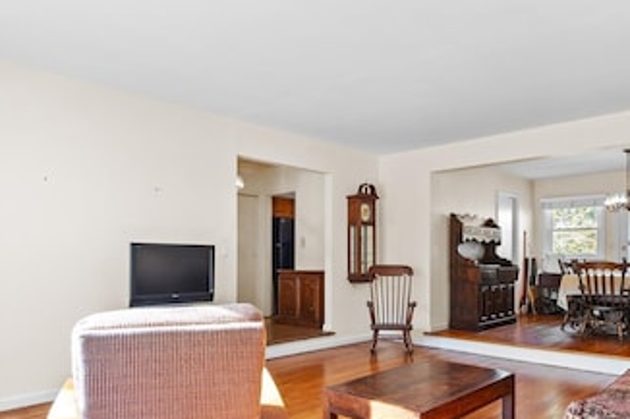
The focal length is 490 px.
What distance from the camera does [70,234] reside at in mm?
3986

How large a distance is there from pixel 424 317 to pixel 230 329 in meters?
5.18

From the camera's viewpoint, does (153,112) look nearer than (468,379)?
No

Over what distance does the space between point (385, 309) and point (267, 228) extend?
2.51 metres

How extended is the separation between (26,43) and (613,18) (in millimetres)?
3701

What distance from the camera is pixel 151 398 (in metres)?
1.48

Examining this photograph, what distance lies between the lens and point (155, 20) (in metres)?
3.12

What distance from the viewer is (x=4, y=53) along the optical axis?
3.65m

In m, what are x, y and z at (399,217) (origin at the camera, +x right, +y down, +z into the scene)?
(1.16, 0.13, 6.66)

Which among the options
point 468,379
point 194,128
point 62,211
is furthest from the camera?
point 194,128

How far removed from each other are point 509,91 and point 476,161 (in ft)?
5.58

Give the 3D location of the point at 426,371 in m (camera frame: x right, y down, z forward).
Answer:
(0.70, 1.03, 2.97)

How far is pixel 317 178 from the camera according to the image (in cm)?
702

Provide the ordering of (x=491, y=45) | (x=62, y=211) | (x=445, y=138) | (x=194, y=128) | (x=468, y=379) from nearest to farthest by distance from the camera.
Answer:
1. (x=468, y=379)
2. (x=491, y=45)
3. (x=62, y=211)
4. (x=194, y=128)
5. (x=445, y=138)

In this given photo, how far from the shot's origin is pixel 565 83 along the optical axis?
3978 millimetres

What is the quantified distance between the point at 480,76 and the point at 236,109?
224cm

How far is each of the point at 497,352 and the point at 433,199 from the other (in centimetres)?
219

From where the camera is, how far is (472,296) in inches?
257

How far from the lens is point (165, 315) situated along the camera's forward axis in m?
1.55

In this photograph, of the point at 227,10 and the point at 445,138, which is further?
the point at 445,138

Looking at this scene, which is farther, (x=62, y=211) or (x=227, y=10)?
(x=62, y=211)

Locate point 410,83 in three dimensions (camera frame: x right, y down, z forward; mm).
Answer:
(799, -1010, 4142)

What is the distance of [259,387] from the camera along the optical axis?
5.22ft
